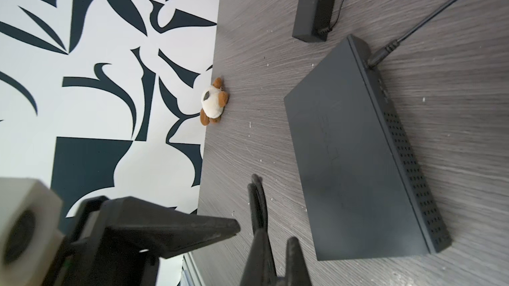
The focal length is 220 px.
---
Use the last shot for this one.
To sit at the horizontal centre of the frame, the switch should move left.
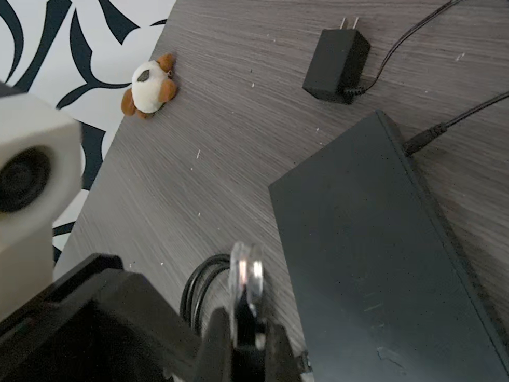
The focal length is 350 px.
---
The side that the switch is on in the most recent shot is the right.
